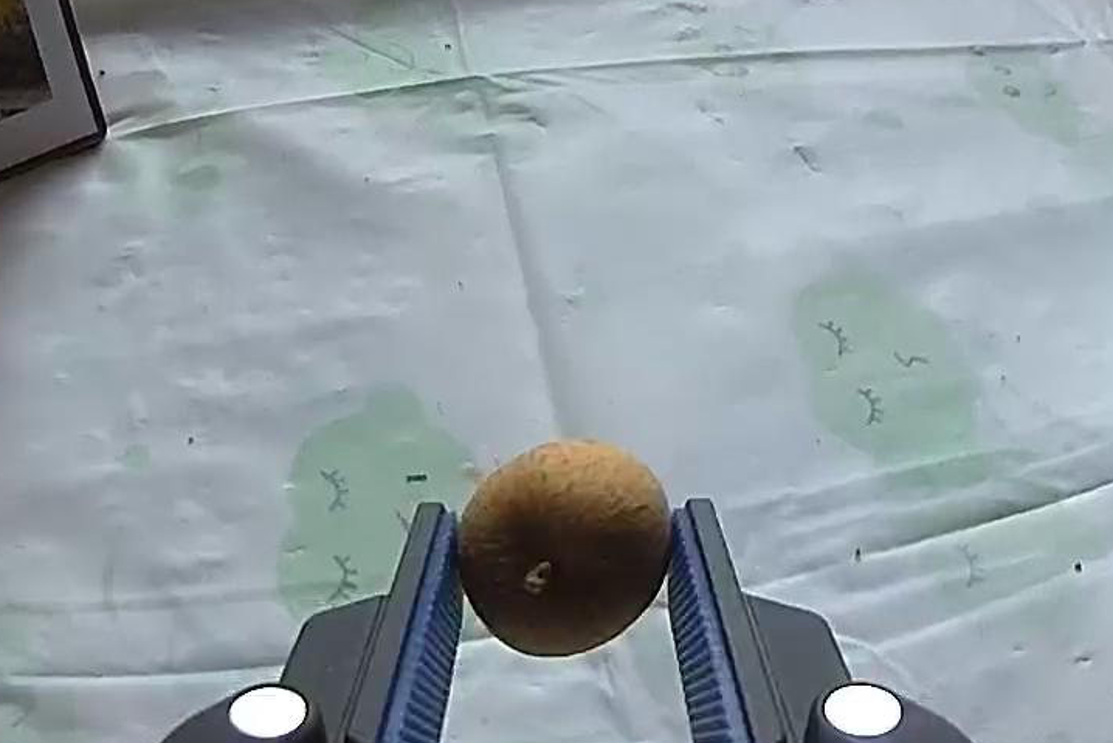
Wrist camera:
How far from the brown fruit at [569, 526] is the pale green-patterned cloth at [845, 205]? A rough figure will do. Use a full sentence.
The distance separating the pale green-patterned cloth at [845, 205] and the brown fruit at [569, 526] is roughly 18cm.

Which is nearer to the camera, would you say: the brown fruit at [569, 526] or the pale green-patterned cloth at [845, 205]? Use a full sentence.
The brown fruit at [569, 526] and the pale green-patterned cloth at [845, 205] differ in depth, and the closer of them is the brown fruit.

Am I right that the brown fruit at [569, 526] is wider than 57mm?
No.

